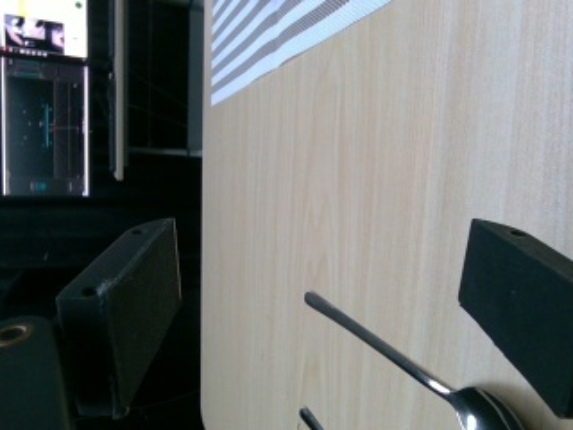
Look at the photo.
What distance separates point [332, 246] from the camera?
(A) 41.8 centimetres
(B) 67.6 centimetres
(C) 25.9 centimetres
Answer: (C) 25.9 centimetres
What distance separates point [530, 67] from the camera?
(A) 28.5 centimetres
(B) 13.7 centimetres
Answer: (B) 13.7 centimetres
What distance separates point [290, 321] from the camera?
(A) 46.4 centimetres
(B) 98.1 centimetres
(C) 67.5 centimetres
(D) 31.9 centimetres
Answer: (D) 31.9 centimetres
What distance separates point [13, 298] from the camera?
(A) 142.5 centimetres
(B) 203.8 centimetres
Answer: (A) 142.5 centimetres
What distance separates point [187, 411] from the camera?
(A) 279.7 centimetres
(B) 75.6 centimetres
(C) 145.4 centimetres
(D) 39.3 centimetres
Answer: (C) 145.4 centimetres
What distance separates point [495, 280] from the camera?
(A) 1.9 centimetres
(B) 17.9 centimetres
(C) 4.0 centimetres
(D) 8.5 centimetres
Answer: (D) 8.5 centimetres
